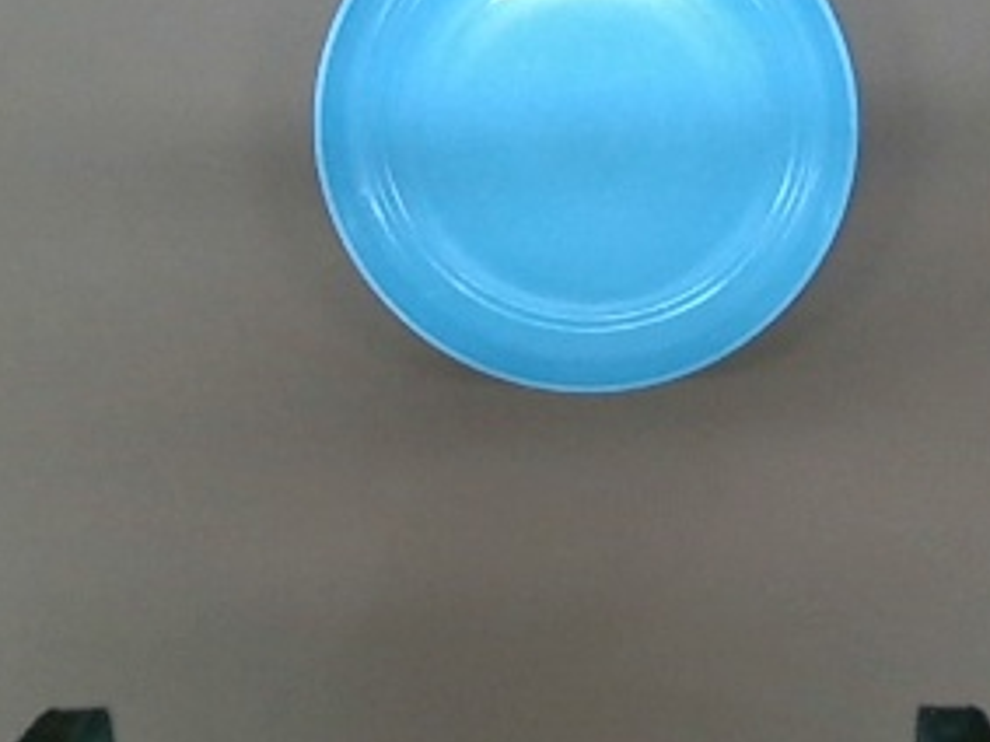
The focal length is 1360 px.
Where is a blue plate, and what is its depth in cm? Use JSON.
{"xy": [585, 124], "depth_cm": 51.3}
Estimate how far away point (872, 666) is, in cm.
56.9
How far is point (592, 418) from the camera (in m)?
0.546
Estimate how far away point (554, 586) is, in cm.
56.3
